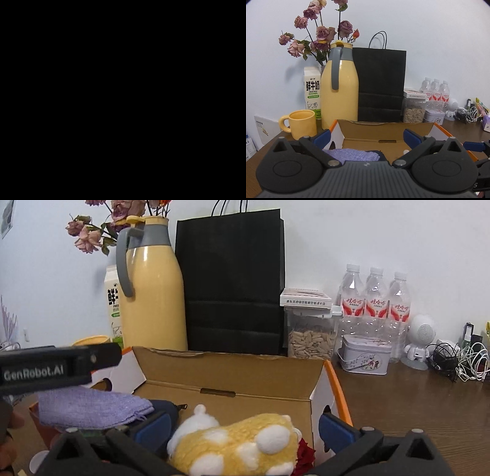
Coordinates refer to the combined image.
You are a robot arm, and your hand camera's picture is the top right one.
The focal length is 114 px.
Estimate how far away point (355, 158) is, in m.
0.217
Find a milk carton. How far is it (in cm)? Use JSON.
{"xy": [312, 91], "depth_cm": 43.8}
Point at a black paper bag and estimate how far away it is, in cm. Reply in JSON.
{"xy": [381, 85], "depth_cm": 48.3}
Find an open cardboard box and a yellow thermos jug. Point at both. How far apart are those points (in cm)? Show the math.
Open cardboard box: pixel (383, 126), depth ≈ 33.8 cm
Yellow thermos jug: pixel (339, 91), depth ≈ 34.3 cm
Gap across the image ≈ 17.0 cm
Depth gap = 34.3 - 33.8 = 0.5 cm
Distance = sqrt(gap across the image^2 + depth gap^2) = sqrt(17.0^2 + 0.5^2) = 17.0 cm
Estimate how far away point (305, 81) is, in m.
0.413
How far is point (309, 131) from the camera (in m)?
0.316
